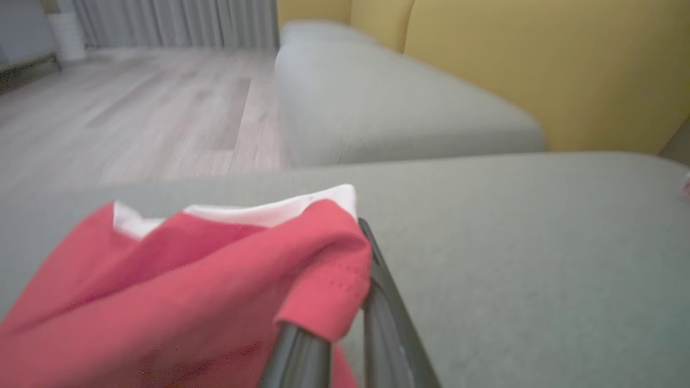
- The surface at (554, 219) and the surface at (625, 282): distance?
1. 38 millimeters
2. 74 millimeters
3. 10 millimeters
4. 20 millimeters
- 2
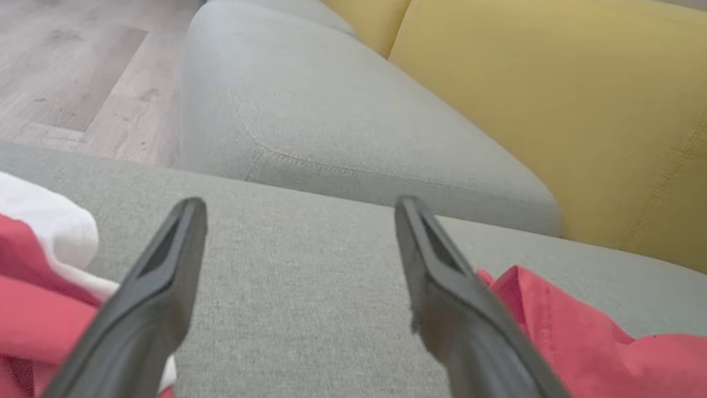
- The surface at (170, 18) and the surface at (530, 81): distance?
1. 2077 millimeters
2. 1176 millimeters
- 1
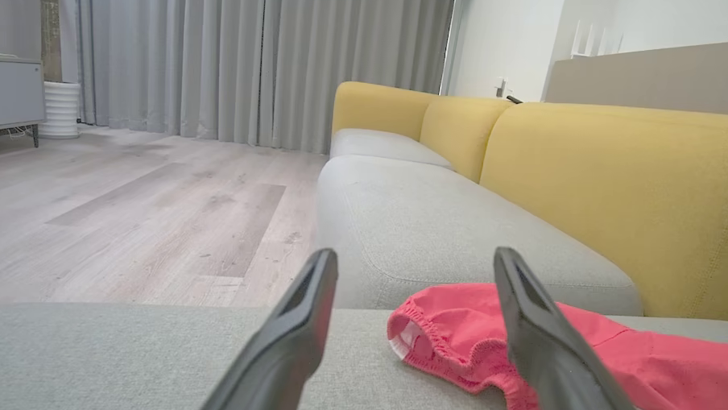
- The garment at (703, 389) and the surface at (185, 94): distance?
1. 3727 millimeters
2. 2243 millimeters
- 1
